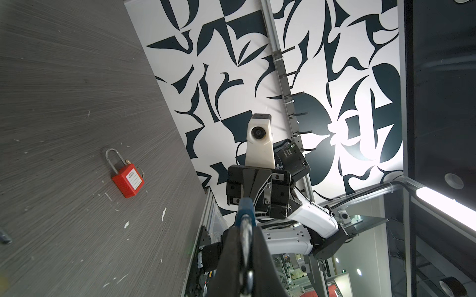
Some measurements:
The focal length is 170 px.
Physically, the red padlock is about 9.0 centimetres in length.
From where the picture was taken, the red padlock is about 29.7 centimetres away.
